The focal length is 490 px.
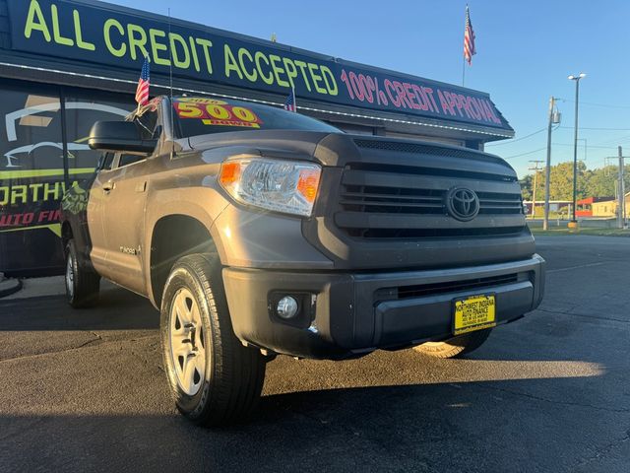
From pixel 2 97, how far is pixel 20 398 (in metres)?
6.45

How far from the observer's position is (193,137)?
3.11 metres

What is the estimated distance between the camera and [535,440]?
2.50 m

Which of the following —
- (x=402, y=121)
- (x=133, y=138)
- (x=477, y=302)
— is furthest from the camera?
(x=402, y=121)

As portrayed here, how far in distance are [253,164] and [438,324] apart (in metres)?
1.20

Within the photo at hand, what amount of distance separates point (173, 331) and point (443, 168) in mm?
1824

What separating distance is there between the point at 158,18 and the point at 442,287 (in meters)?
8.22

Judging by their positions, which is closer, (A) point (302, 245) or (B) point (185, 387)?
(A) point (302, 245)

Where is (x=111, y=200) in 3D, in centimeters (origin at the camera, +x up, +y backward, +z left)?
(30, -407, 169)

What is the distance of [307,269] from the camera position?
220 centimetres

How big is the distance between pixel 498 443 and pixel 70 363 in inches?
120

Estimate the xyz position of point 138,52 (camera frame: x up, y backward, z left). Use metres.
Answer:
(3.13, -8.33, 3.01)

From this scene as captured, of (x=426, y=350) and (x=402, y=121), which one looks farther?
(x=402, y=121)

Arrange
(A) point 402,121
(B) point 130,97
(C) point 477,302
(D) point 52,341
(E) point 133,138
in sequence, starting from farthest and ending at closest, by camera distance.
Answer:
(A) point 402,121, (B) point 130,97, (D) point 52,341, (E) point 133,138, (C) point 477,302

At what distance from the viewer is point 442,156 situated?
2.68m

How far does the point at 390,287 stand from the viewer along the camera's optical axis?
7.38 feet

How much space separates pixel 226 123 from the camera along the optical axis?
3660 millimetres

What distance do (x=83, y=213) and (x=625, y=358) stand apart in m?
5.08

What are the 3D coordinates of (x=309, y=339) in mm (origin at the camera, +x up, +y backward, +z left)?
(-459, -2180, 24)

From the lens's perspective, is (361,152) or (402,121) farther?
(402,121)

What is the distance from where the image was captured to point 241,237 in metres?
2.29

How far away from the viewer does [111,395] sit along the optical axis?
10.1 ft

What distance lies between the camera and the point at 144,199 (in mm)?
3355
